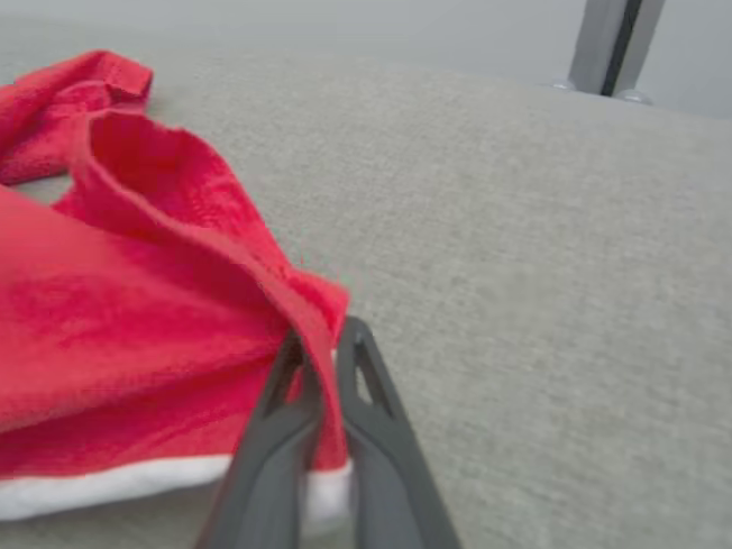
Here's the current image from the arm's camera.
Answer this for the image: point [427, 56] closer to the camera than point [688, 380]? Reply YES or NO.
NO.
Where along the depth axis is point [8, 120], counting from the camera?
21.7cm.
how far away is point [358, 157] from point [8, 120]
14.5cm.
